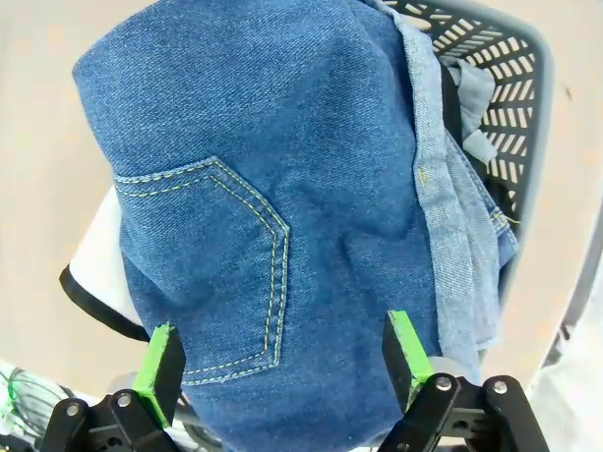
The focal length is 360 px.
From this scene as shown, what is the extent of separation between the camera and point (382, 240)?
14.7cm

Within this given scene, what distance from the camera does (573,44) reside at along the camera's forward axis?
0.259 metres

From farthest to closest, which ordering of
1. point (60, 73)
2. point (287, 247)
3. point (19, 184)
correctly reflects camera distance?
1. point (19, 184)
2. point (60, 73)
3. point (287, 247)

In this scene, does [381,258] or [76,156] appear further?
[76,156]

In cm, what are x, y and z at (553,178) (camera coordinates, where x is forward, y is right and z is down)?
(29.9, 25.6, -5.0)

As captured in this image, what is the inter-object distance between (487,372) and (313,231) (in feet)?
1.154

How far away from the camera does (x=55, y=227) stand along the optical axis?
331mm

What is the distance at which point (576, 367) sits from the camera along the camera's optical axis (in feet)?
3.583

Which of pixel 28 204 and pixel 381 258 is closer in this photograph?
pixel 381 258

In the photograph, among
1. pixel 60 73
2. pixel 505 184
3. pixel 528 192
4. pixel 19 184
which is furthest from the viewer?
pixel 19 184

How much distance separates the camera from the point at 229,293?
0.460 feet

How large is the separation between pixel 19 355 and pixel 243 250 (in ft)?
1.660

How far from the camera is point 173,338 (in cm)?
11.9

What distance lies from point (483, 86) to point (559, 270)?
245mm

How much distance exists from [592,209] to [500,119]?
0.701ft

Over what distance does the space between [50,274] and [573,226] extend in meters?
0.596

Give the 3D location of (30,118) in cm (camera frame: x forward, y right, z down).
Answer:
(29.9, -29.7, -12.0)

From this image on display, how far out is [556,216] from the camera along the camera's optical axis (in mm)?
309

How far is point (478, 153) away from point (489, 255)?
0.096m

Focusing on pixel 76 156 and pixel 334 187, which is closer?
pixel 334 187

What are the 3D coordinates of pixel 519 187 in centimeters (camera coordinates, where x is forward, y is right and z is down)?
(18.8, 13.2, -2.4)

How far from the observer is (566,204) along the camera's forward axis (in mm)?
305

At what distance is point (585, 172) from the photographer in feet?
0.964
